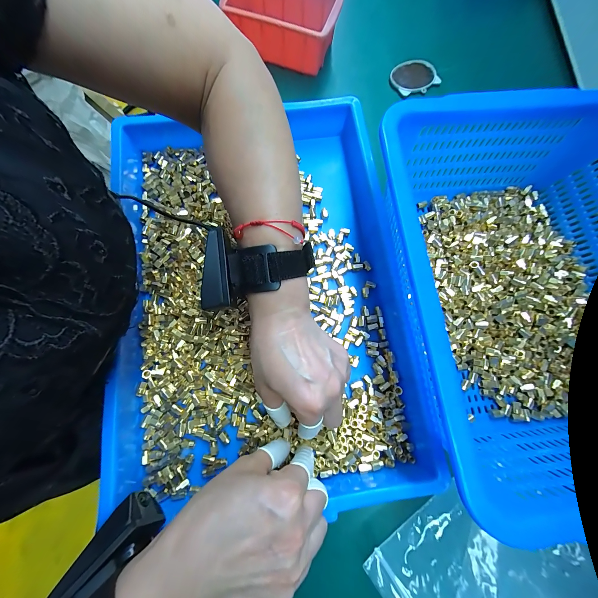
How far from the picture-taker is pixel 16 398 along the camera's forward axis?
0.390 feet

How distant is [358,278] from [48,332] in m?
0.258

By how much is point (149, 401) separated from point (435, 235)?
1.202 ft

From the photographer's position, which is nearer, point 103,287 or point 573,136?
point 103,287

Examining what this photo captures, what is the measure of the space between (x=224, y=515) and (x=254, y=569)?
0.034 metres

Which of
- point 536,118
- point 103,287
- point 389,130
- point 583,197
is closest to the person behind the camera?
point 103,287

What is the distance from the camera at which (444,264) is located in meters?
0.289

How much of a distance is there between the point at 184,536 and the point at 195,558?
0.014 metres

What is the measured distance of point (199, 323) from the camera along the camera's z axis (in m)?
0.266

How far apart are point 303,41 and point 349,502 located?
525 mm

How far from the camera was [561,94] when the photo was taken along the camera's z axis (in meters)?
0.234

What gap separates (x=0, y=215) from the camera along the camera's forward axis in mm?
105

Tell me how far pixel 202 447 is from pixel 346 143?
390 millimetres

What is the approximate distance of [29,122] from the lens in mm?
121

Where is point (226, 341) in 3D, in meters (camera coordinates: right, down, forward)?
(-0.078, 0.045, 0.269)

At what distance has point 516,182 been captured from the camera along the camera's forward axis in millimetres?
322

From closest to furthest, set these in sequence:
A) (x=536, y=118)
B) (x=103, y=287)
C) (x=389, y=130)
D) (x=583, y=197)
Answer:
(x=103, y=287) < (x=389, y=130) < (x=536, y=118) < (x=583, y=197)

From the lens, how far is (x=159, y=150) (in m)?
0.319

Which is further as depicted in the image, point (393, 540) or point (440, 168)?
point (440, 168)

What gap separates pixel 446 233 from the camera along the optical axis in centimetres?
30.1

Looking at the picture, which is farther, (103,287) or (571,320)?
(571,320)

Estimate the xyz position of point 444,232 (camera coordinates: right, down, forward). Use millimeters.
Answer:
(175, -80, 302)

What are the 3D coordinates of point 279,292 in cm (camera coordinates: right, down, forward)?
(-1.5, -0.5, 19.4)
